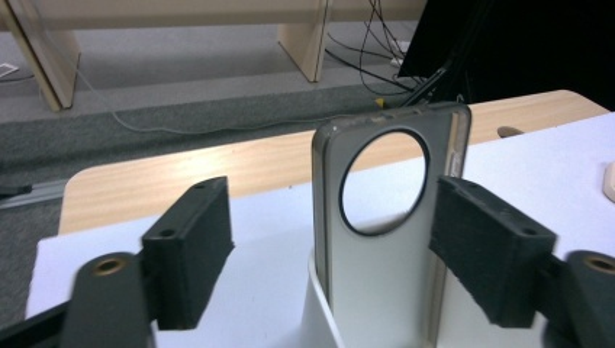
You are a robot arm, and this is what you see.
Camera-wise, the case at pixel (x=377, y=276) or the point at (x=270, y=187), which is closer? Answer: the case at pixel (x=377, y=276)
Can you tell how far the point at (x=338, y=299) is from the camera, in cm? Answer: 15.0 centimeters
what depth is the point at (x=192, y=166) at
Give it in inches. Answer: 13.2 inches
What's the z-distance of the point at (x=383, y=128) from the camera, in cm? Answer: 12.9 centimeters
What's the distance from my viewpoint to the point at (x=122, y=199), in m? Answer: 0.294 meters
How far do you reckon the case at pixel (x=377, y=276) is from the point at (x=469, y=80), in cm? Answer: 146.9 centimeters
